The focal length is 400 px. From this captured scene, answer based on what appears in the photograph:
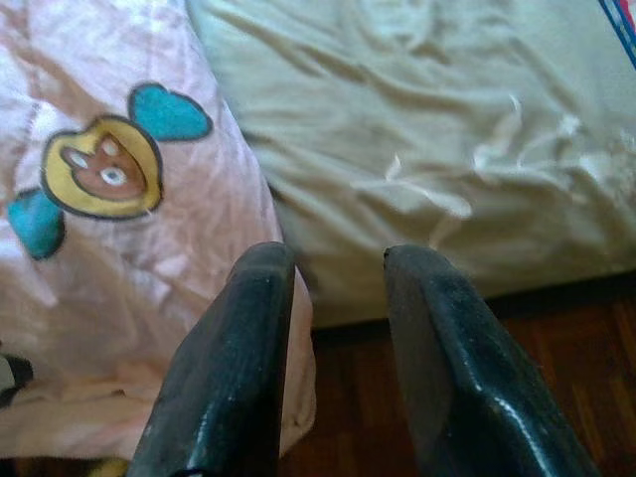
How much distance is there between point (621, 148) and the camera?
326 millimetres

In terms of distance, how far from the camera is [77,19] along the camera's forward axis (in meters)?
0.291

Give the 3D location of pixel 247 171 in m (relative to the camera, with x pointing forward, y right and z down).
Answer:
(0.284, -0.048, -0.044)

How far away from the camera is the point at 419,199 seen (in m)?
0.300

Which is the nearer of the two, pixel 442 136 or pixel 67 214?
pixel 67 214

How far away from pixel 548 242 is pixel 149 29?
1.173ft

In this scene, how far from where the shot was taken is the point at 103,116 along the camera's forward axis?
0.278 m

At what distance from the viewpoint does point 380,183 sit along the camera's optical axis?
296 millimetres

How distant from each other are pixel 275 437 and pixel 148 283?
228 millimetres

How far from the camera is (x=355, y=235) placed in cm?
29.2

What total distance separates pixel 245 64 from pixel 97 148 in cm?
12.6

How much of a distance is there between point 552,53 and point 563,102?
50mm

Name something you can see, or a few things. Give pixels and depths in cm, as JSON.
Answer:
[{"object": "sheet", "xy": [427, 148], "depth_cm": 30.6}]

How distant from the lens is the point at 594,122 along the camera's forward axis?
327 mm

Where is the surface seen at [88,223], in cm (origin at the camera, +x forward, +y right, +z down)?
(26.0, -14.8, -0.7)

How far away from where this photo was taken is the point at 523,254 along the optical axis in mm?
330

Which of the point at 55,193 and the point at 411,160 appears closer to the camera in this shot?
the point at 55,193
